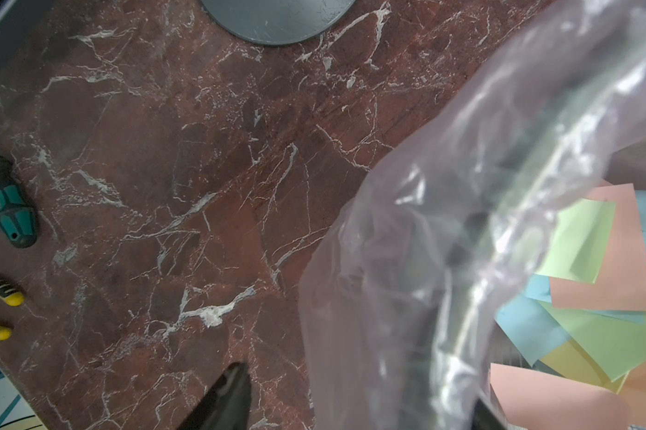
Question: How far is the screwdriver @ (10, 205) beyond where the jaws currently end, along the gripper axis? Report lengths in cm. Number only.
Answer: 23.0

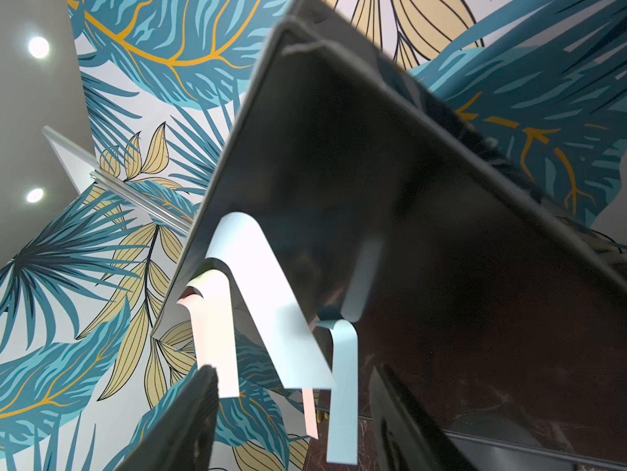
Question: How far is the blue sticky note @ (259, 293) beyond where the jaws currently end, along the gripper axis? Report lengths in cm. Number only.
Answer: 3.7

